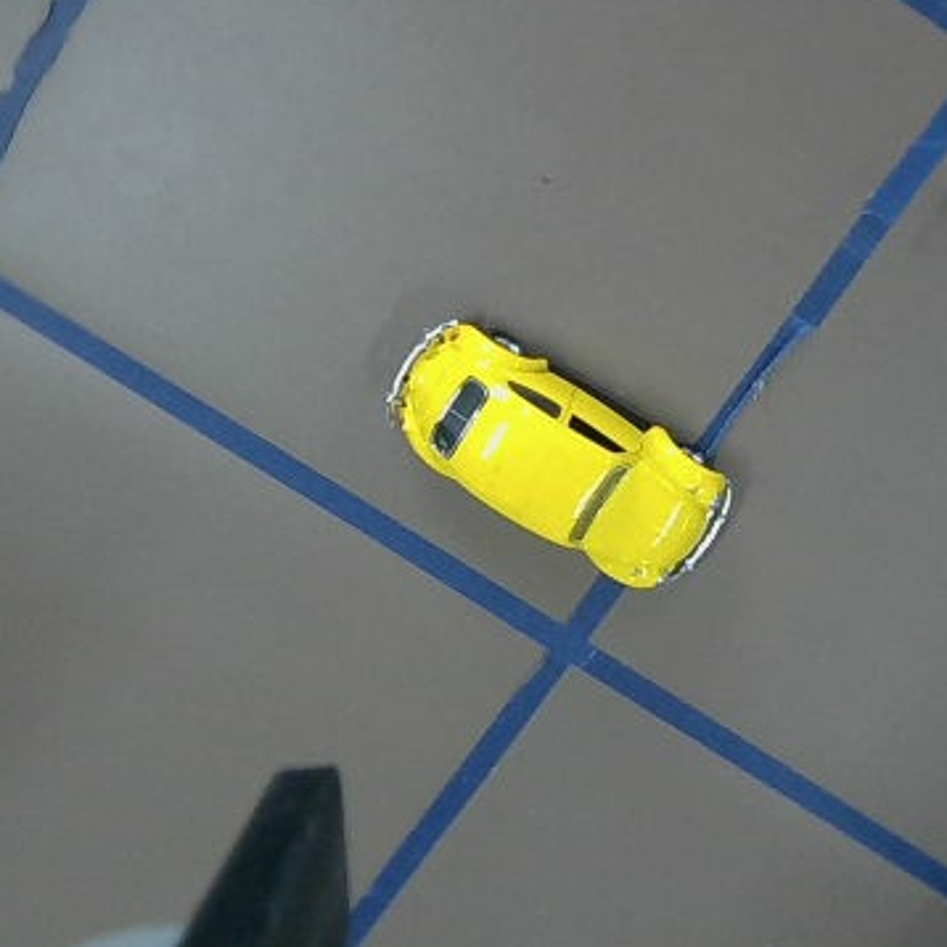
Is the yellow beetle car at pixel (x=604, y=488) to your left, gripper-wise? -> yes
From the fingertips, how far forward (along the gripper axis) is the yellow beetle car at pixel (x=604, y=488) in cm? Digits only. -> 21.3
